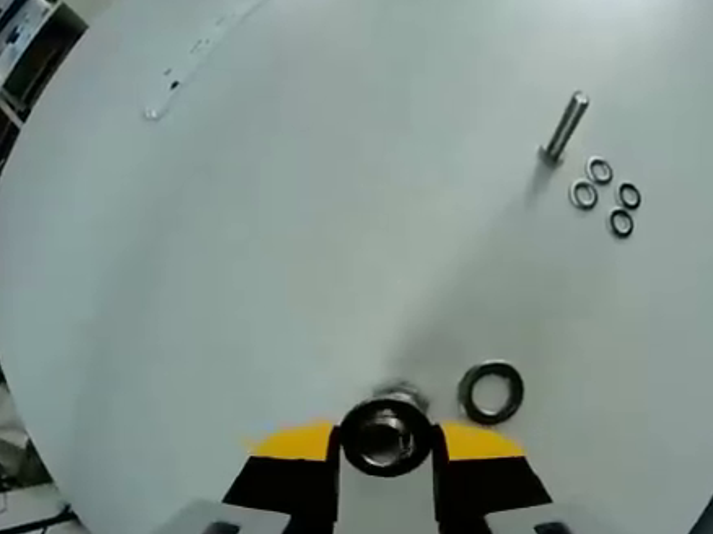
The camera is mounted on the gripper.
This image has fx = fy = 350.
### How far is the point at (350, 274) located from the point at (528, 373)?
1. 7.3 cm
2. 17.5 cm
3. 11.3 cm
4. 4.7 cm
3. 11.3 cm

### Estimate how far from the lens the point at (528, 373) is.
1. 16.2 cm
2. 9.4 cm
1. 16.2 cm

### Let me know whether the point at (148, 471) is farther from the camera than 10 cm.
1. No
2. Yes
2. Yes

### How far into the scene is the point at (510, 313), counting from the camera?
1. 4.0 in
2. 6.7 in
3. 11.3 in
2. 6.7 in

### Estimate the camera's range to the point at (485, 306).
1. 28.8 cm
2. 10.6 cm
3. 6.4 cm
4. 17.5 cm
4. 17.5 cm

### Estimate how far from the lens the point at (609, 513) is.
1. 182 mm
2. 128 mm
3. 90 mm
2. 128 mm

